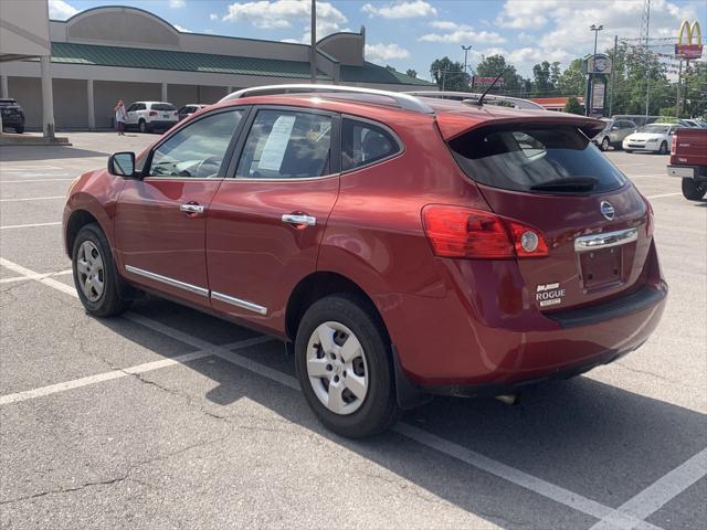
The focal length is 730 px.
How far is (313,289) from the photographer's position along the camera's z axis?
4.09m

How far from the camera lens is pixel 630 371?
5043 millimetres

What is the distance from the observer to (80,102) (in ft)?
157

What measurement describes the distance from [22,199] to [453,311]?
11.7 metres

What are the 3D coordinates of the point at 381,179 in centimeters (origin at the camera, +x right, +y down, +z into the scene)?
(14, -44, 374)

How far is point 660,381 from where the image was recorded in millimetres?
4871

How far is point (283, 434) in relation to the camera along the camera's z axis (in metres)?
3.95

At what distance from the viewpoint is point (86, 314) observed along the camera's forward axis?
238 inches

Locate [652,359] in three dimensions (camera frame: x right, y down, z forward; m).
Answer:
(2.18, 0.69, 5.31)

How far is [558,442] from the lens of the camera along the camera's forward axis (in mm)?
3961

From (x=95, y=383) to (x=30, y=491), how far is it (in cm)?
130

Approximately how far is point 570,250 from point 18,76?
152 feet

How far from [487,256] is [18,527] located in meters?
2.33

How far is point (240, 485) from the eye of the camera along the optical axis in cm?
342

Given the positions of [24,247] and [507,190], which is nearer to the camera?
[507,190]

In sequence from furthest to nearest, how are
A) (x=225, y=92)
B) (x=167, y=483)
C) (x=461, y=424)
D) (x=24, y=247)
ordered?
(x=225, y=92)
(x=24, y=247)
(x=461, y=424)
(x=167, y=483)

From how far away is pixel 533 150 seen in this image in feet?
12.3

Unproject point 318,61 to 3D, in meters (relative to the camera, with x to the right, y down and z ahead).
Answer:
(-2.83, -16.60, 59.25)

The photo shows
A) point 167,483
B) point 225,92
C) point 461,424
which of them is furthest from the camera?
point 225,92

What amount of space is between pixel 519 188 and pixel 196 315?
137 inches

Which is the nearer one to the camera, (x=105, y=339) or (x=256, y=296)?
(x=256, y=296)

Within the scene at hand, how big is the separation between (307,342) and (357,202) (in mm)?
842
